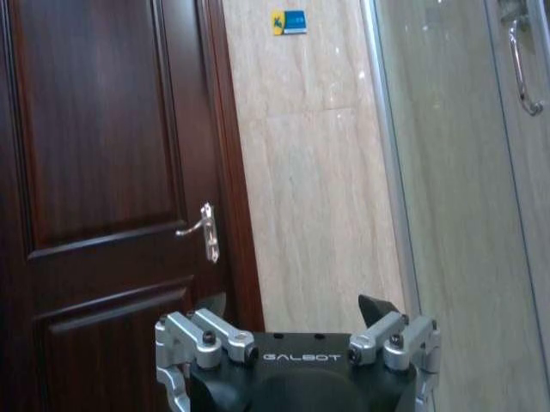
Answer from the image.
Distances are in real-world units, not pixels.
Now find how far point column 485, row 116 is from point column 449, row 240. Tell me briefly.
Best guess: 270 millimeters.
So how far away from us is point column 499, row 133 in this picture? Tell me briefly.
Estimated at 633 millimeters.
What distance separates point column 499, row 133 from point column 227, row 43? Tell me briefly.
Close to 756 millimeters.
